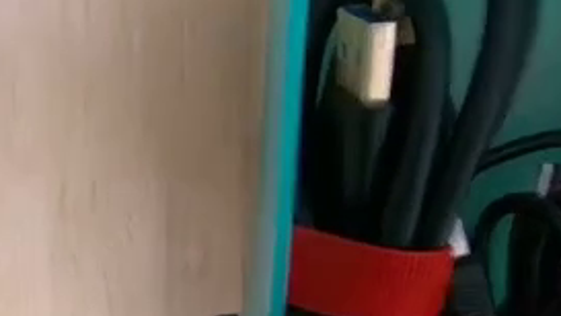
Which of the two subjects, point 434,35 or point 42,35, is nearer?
point 434,35

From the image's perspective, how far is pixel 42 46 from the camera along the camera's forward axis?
5.25 inches

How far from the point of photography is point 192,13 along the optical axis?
0.136 meters

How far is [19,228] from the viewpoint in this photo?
0.469 ft

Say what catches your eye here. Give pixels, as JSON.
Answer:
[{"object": "red tie", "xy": [372, 278]}]

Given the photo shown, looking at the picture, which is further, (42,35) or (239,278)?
(239,278)

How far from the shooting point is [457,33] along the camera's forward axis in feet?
0.441

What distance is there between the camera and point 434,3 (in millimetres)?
100

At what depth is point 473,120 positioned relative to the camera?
0.327ft

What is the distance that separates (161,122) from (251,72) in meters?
0.021

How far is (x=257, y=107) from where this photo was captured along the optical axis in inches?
5.63

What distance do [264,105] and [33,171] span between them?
51 mm

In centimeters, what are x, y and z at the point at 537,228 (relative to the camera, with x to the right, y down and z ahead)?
(4.7, 1.3, 12.9)

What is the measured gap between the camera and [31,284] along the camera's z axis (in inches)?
5.78

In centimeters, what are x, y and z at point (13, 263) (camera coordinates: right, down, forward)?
(-6.1, 2.4, 14.5)

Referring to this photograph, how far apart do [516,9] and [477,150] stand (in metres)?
0.020

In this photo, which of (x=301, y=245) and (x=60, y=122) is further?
(x=60, y=122)
